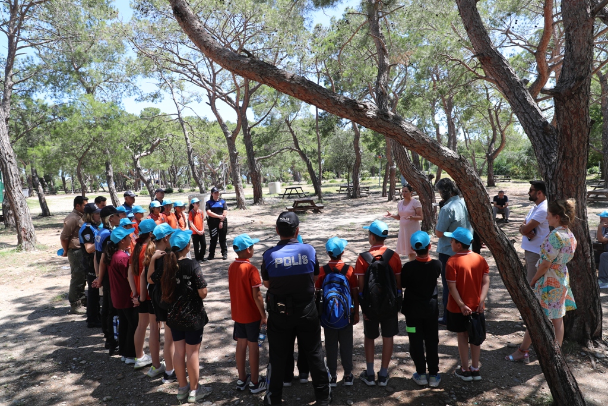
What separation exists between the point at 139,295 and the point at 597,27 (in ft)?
36.3

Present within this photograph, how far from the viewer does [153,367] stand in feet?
11.9

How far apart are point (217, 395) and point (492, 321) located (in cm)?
335

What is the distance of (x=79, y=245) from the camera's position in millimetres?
5242

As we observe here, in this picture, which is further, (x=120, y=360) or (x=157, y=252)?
(x=120, y=360)

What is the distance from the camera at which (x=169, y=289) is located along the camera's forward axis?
2.96m

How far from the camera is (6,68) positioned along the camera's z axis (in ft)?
36.8

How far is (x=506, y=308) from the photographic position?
4.93 m

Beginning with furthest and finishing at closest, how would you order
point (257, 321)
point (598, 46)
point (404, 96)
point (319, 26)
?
1. point (404, 96)
2. point (319, 26)
3. point (598, 46)
4. point (257, 321)

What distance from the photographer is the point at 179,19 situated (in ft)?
11.6

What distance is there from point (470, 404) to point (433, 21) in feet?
35.0

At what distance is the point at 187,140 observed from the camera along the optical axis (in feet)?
73.5

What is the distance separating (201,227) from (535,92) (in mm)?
6352

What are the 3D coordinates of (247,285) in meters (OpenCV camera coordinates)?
(-0.48, 0.69, 3.12)

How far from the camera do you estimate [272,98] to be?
21219mm

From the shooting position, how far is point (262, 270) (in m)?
2.87

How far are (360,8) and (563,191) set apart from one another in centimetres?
696

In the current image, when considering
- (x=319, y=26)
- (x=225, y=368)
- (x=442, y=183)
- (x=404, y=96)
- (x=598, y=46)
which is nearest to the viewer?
(x=225, y=368)

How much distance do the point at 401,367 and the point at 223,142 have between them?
2826 centimetres

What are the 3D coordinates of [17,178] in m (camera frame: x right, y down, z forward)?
(-7.99, -0.70, 10.36)

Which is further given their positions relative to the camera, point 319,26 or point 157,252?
point 319,26

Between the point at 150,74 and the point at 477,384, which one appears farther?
the point at 150,74

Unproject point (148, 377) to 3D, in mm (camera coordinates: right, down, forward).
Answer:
(-1518, 1700, 3617)
